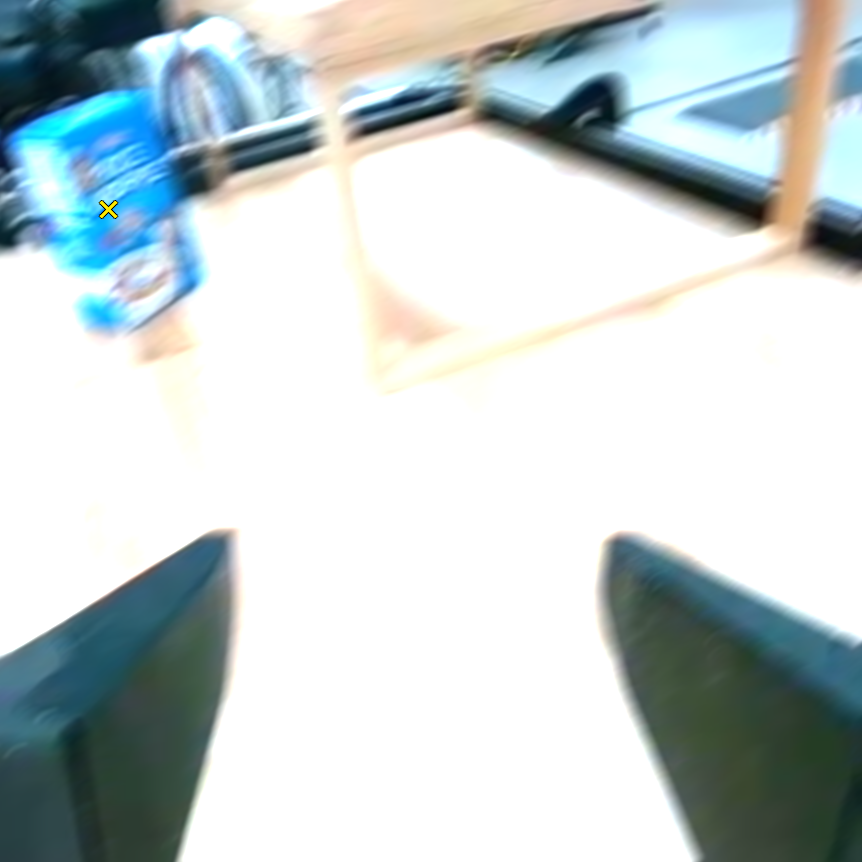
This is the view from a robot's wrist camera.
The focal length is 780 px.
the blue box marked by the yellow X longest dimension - 130 mm
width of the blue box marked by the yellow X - 83 mm
